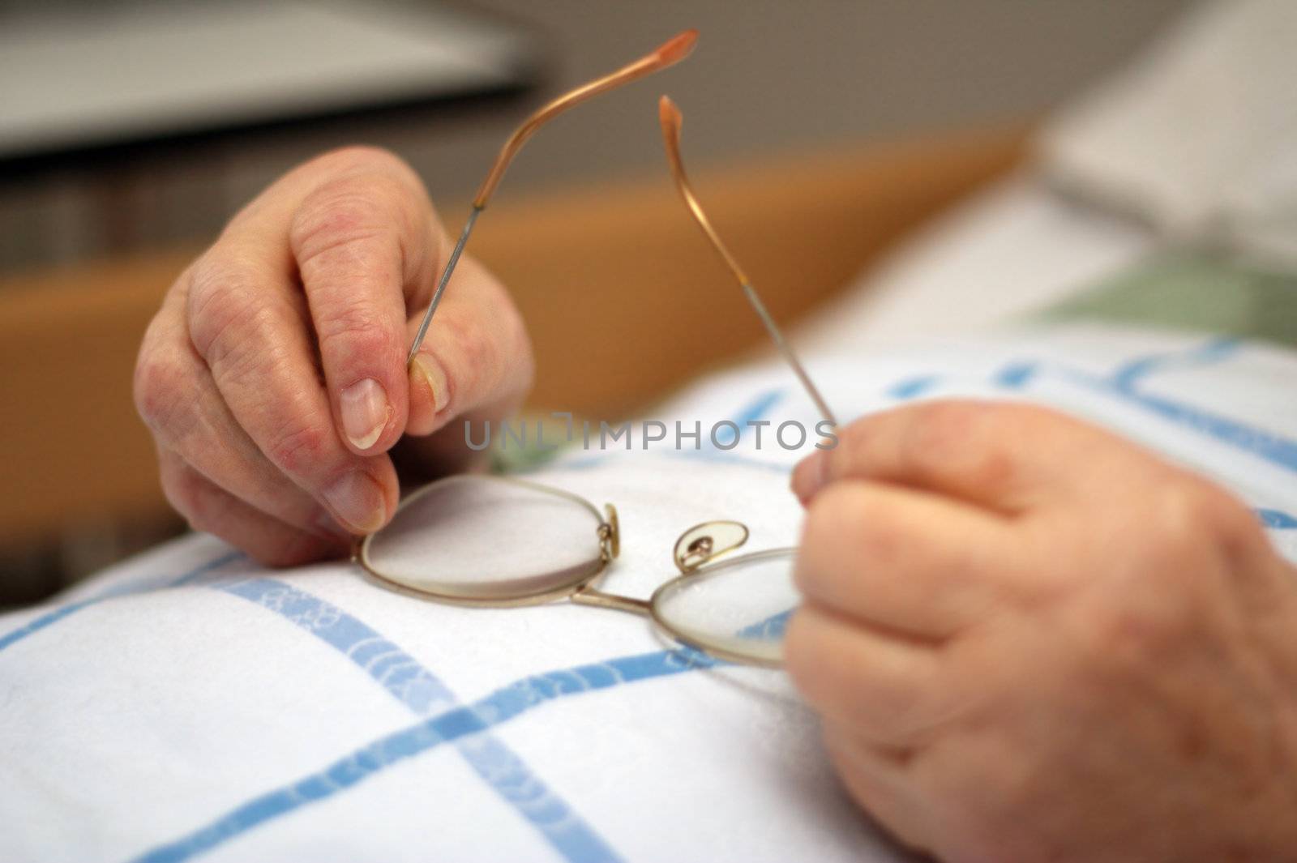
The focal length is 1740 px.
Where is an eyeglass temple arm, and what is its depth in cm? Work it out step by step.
Location: (528, 129)
Edges: (406, 361), (687, 30)
Size in pixels = sqrt((687 - 406)^2 + (361 - 30)^2) = 434 px
Actual size: about 8.6 cm
Distance = focal length * actual size / size in pixels = 1740 * 8.6 / 434 = 34.5 cm
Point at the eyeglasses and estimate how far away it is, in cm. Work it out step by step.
Location: (563, 523)
Edges: (584, 87), (589, 600)
Size in pixels = sqrt((589 - 584)^2 + (600 - 87)^2) = 513 px
Actual size: about 10.5 cm
Distance = focal length * actual size / size in pixels = 1740 * 10.5 / 513 = 35.6 cm
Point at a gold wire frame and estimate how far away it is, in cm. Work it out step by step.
Location: (597, 572)
Edges: (360, 540), (795, 553)
Size in pixels = sqrt((795 - 360)^2 + (553 - 540)^2) = 435 px
Actual size: about 8.7 cm
Distance = focal length * actual size / size in pixels = 1740 * 8.7 / 435 = 34.8 cm
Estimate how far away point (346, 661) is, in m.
0.316
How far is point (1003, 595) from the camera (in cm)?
26.9
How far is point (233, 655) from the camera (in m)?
0.320
